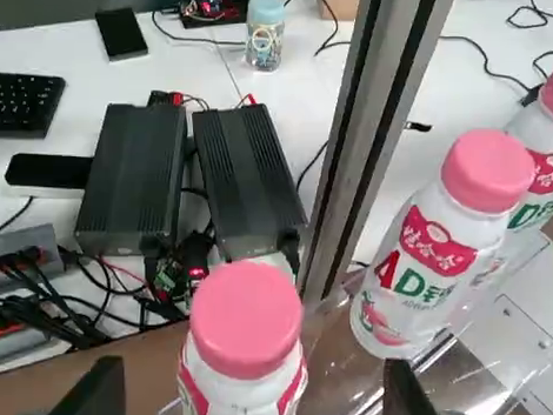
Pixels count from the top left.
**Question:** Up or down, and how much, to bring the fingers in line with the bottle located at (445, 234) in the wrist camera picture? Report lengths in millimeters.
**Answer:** up: 32 millimetres

